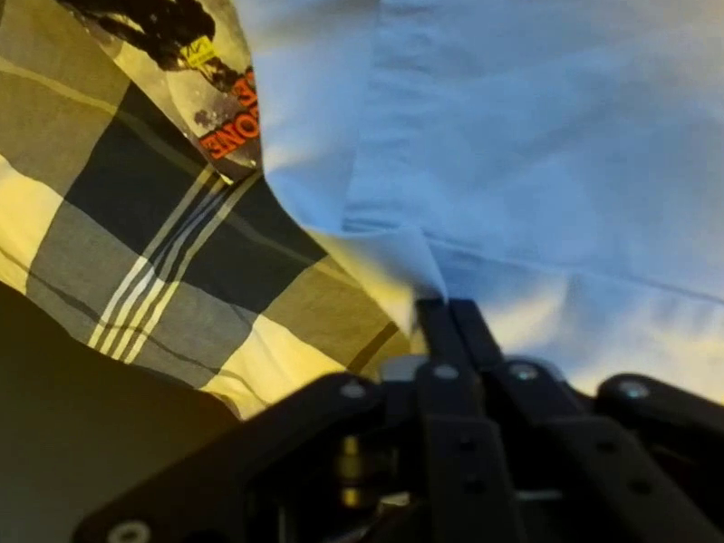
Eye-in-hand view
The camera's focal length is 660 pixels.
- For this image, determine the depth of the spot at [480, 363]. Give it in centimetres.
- 13.8cm
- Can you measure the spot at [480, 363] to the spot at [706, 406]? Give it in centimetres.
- 4.0cm
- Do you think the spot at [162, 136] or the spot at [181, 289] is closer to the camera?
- the spot at [162, 136]
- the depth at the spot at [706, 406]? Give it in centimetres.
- 11.9cm
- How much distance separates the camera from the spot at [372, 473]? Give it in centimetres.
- 12.4cm
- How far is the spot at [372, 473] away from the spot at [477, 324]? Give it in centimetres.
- 4.6cm
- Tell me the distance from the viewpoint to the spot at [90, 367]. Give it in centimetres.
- 132.7cm
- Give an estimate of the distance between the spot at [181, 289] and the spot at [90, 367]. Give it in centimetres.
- 100.0cm
